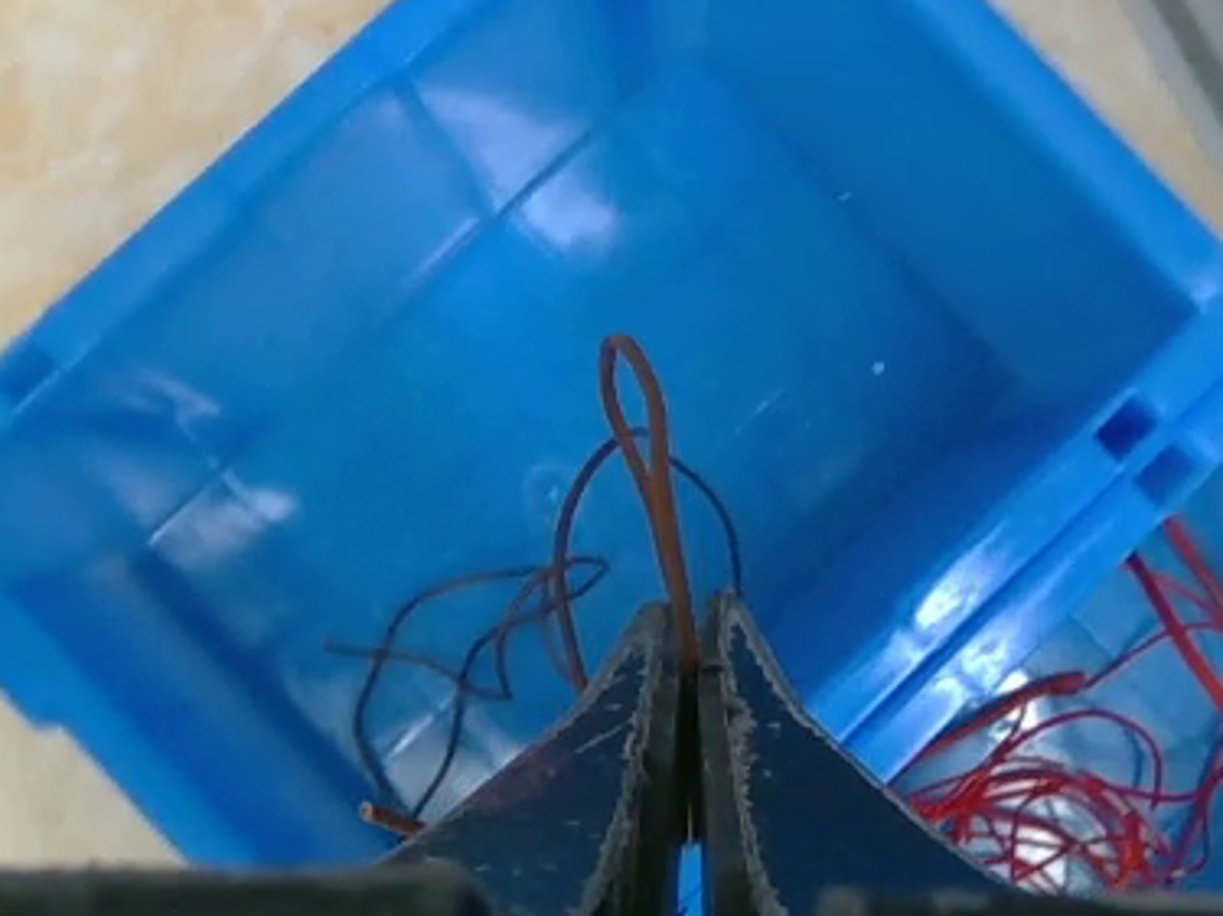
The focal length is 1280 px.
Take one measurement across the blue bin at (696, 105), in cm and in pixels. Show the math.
Physical size ≈ 23.7 cm
Edge pixels: (137, 800), (1004, 23)
Apparent size = √((1004 - 137)² + (800 - 23)²) = 1164 px
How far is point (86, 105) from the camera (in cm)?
33.6
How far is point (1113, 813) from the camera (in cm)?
33.1
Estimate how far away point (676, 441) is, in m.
0.34
